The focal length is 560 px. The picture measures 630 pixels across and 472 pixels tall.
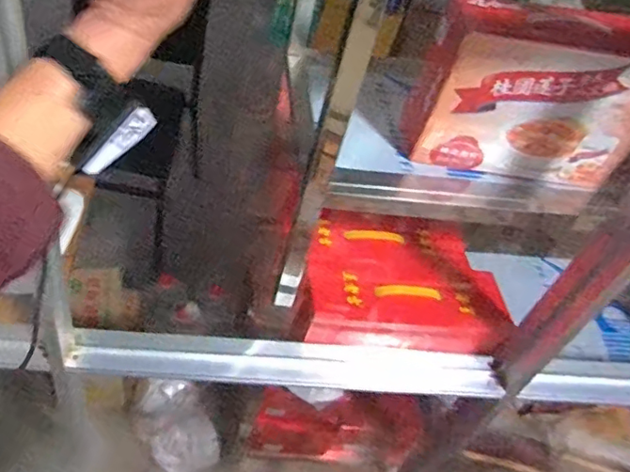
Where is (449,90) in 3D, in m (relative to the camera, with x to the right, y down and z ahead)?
(0.166, -0.184, 0.724)

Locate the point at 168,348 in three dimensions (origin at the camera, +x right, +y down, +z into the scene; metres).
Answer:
(-0.235, 0.178, 0.891)

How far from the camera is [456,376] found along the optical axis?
38.92 inches

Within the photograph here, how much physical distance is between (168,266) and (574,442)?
1.082 meters

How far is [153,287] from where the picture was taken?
1519mm

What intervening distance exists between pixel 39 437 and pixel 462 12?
48.45 inches

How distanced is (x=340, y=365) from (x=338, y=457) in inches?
19.80

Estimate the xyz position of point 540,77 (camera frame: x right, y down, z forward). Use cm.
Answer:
(27.0, -19.7, 72.3)

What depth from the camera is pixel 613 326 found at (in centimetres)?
131.2

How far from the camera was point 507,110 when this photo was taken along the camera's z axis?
0.759 m

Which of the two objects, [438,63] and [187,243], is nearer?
[438,63]

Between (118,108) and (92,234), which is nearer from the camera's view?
(118,108)

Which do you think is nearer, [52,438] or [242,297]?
[52,438]

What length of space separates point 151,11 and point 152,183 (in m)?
1.251

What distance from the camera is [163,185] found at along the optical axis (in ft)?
5.028

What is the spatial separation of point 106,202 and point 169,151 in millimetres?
235

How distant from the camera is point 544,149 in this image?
805 millimetres

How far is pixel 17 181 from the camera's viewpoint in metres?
0.308

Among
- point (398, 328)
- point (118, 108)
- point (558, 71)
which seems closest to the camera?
point (118, 108)

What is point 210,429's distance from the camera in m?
1.367

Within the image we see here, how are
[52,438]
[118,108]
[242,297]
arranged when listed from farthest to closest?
1. [242,297]
2. [52,438]
3. [118,108]

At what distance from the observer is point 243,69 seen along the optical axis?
5.180 feet

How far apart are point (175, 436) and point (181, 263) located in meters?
0.431
